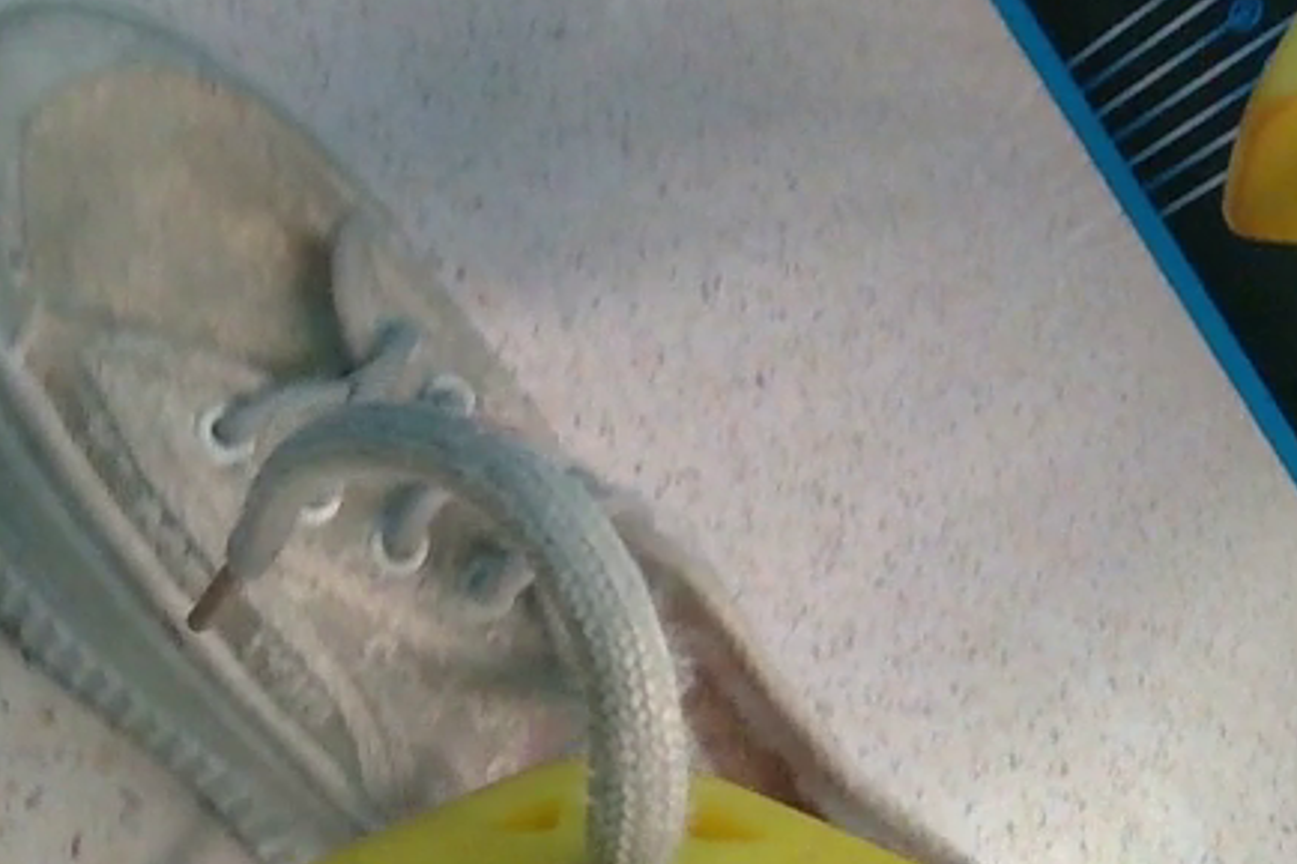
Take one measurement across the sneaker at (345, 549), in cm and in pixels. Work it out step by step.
Real span ≈ 8.8 cm
Opposite edges: (136, 739), (519, 392)
Apparent span = √((519 − 136)² + (739 − 392)²) = 517 px
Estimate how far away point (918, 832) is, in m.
0.194
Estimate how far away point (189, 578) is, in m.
0.162
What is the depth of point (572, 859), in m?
0.074
